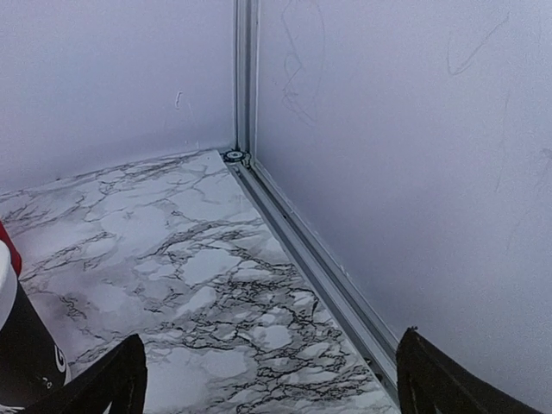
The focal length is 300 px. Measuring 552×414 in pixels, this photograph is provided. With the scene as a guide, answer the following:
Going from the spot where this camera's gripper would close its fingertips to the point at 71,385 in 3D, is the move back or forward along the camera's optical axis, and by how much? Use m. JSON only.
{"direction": "back", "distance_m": 0.036}

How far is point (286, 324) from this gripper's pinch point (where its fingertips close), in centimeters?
13.6

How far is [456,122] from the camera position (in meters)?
0.163

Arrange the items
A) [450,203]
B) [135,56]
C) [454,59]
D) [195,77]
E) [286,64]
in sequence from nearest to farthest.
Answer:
[454,59] → [450,203] → [286,64] → [135,56] → [195,77]

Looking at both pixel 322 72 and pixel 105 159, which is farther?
pixel 105 159

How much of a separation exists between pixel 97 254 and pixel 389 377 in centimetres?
29.3

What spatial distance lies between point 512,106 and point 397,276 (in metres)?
0.171

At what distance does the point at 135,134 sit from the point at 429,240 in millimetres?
455

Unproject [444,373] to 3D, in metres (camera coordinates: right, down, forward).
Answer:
(0.048, 0.046, 0.063)

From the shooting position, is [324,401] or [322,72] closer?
[324,401]

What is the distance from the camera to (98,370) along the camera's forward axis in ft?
0.217

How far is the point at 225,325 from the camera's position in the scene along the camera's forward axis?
0.721ft

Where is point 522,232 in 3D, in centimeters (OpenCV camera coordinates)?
(14.9, 1.6, 13.0)

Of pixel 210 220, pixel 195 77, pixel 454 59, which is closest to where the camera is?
pixel 454 59

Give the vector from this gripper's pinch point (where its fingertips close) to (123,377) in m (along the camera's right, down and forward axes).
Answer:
(-0.047, 0.003, -0.018)

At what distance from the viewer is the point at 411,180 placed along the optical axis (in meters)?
0.213

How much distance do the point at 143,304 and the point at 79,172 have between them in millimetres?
341

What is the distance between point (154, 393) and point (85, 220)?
9.49 inches

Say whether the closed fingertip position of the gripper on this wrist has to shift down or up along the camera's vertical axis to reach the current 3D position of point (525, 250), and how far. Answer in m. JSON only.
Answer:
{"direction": "up", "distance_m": 0.025}

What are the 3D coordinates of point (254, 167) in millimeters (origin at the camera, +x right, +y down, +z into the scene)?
(-26, -63, 512)

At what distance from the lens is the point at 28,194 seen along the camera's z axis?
36.6cm

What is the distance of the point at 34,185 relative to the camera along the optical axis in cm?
41.6

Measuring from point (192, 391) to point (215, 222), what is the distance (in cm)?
19.0

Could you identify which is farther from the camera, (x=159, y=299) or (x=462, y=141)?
(x=159, y=299)

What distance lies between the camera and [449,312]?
18.8 centimetres

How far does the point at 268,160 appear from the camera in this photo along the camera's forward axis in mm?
482

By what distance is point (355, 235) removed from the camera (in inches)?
11.71
